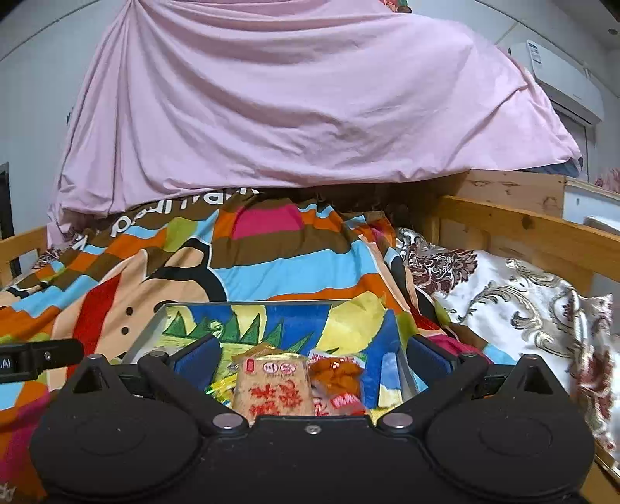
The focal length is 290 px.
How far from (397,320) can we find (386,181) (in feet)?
1.186

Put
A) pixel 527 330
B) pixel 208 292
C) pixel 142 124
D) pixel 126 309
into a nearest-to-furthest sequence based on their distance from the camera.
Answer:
pixel 527 330 < pixel 126 309 < pixel 208 292 < pixel 142 124

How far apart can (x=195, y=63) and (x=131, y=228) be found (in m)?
0.513

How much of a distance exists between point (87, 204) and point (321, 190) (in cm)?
67.0

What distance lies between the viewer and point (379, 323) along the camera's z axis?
0.380 m

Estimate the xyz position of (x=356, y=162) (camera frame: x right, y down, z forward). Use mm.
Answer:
(95, -235, 614)

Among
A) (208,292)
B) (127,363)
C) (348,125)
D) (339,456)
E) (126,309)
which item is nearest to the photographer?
(339,456)

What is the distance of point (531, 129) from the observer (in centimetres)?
49.1

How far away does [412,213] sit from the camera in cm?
76.9

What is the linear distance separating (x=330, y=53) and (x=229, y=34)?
12.20 inches

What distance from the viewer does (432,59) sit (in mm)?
517

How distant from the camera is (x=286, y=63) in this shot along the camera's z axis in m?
0.605

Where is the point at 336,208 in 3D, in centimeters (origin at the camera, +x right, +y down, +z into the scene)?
(5.7, -14.6, 71.1)

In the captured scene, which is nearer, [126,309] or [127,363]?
[127,363]

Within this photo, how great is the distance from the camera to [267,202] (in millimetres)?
633

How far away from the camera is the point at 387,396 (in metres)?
0.277

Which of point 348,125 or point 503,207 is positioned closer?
point 503,207

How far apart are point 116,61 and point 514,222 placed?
126.4 centimetres

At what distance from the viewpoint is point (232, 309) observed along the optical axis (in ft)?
1.409

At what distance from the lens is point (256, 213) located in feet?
1.981

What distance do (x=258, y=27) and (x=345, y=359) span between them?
841 mm

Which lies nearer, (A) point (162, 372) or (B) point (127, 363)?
(A) point (162, 372)

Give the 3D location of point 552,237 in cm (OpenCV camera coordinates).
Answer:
(35.8, -4.5, 32.3)
